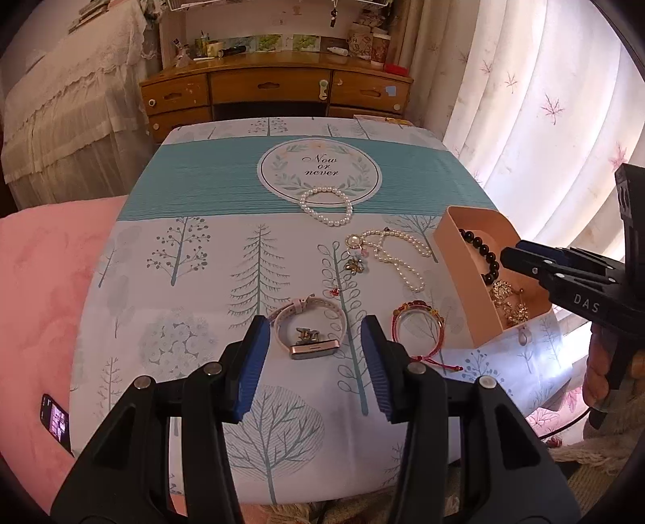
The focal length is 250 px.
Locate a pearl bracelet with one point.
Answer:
(326, 205)

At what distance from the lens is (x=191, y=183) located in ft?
1.130

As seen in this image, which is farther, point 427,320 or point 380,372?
point 427,320

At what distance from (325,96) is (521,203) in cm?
81.0

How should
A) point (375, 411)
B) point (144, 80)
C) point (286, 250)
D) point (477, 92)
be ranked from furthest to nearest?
point (144, 80)
point (477, 92)
point (286, 250)
point (375, 411)

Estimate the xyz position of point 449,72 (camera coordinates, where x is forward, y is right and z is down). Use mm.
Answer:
(621, 483, -654)

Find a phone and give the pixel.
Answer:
[56, 421]

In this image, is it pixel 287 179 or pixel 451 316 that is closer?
pixel 451 316

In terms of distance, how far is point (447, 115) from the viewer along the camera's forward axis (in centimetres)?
70.2

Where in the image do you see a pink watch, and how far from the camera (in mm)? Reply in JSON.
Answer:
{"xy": [308, 328], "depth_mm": 223}

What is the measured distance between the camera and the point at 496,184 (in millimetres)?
481

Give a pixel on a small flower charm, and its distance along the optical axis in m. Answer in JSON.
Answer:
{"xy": [354, 266], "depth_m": 0.269}

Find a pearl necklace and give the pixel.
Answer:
(394,260)

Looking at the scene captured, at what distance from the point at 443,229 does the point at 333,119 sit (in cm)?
39.2

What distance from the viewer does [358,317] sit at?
0.773 feet

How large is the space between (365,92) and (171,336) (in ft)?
3.408

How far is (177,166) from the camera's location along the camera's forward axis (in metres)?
0.373

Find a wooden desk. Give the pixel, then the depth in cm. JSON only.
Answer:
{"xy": [278, 90], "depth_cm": 83.0}

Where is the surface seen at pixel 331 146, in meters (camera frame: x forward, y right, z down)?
(0.435, 0.029, -0.199)

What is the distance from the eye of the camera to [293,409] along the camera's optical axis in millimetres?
178

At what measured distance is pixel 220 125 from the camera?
0.478 m

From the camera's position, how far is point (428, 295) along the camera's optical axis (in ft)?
0.838

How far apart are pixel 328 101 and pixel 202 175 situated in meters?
0.758
